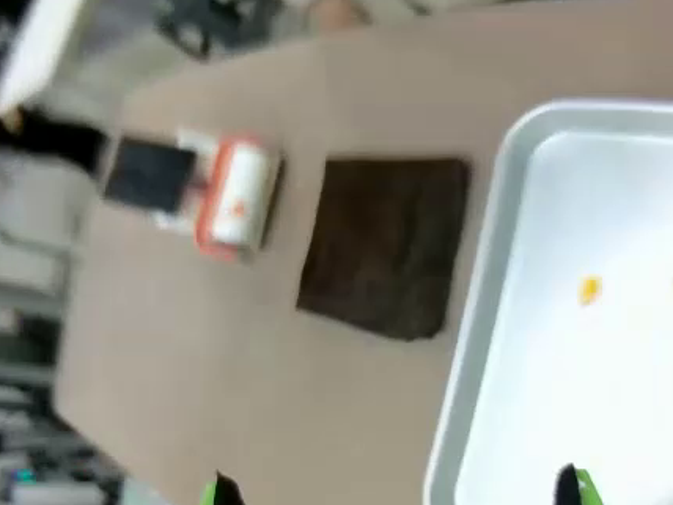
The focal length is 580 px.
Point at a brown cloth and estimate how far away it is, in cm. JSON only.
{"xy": [378, 272], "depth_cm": 50.6}
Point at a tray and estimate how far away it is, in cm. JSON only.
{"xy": [667, 332], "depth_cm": 36.5}
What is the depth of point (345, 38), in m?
0.601
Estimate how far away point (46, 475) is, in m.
2.220
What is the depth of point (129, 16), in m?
2.610
